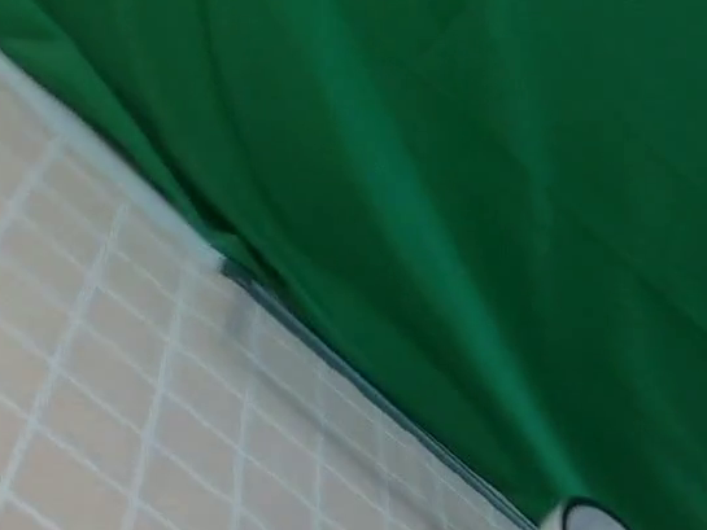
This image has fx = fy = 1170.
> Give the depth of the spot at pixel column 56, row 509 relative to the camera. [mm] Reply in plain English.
The distance from the camera to the spot at pixel column 56, row 509 is 393 mm.
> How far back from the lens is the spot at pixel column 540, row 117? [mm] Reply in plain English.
The spot at pixel column 540, row 117 lies at roughly 646 mm from the camera.
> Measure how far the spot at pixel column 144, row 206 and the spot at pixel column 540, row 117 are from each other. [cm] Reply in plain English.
Taking depth into account, the spot at pixel column 144, row 206 and the spot at pixel column 540, row 117 are 22.2 cm apart.
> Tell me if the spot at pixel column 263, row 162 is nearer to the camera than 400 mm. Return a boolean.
false
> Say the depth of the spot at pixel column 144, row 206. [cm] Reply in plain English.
From the lens, the spot at pixel column 144, row 206 is about 61.6 cm away.
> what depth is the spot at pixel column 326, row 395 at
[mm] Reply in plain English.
The z-distance from the camera to the spot at pixel column 326, row 395 is 629 mm.
